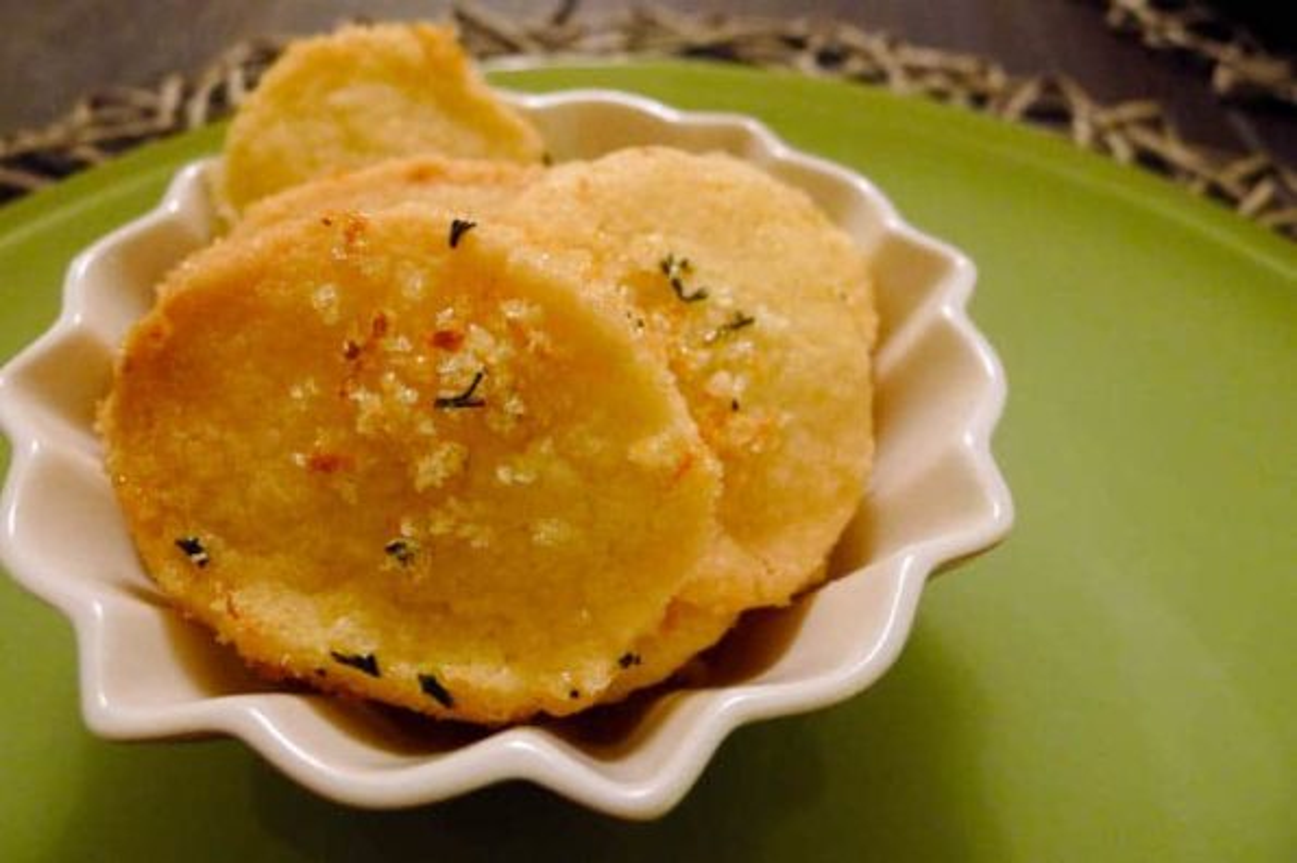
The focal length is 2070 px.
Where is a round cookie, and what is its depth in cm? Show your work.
Location: (410, 465)
Opposite edges: (118, 365), (694, 565)
Size in the image = √((694 − 118)² + (565 − 365)²) = 610 px
Actual size ≈ 5.9 cm
Depth = focal length × actual size / size in the image = 2070 × 5.9 / 610 = 20.0 cm
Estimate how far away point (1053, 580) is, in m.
0.241
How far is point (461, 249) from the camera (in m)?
0.203
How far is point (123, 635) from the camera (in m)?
0.197
